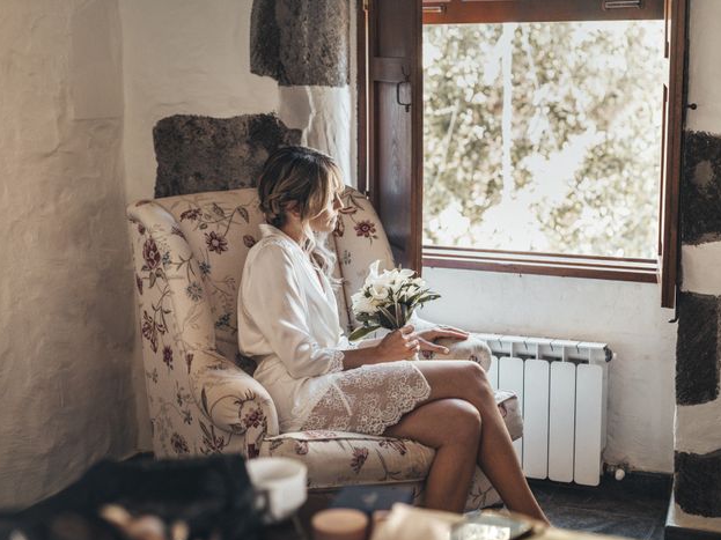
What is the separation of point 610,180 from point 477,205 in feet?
1.69

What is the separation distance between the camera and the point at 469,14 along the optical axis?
12.1 feet

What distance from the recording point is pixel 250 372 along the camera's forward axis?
3049 mm

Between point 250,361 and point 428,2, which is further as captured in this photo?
point 428,2

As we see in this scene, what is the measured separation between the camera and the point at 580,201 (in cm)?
385

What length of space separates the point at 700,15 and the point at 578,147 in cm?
99

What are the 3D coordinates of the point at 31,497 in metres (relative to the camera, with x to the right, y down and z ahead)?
(-0.98, 0.68, 3.13)

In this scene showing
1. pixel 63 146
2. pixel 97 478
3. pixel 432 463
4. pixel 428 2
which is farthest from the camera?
pixel 428 2

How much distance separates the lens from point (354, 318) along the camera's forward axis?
3.29m

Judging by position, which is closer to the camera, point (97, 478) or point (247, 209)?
point (97, 478)

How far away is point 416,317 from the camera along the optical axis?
327 cm

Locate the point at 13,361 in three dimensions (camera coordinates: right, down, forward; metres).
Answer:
(-1.00, 0.26, 3.02)

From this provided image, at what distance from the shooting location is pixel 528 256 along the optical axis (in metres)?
3.82

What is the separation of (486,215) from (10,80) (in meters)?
1.84

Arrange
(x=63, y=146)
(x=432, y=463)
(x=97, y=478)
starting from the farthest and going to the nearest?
1. (x=63, y=146)
2. (x=432, y=463)
3. (x=97, y=478)

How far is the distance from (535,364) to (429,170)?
3.02ft

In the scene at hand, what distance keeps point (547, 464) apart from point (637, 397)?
386mm

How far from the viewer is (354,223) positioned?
332 cm

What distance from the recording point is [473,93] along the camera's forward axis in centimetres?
393

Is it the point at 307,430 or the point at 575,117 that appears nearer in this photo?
the point at 307,430

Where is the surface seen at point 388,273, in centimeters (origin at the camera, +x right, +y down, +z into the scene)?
(8, 1, 304)

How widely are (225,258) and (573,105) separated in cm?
151

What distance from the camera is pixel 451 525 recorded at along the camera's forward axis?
1681 mm
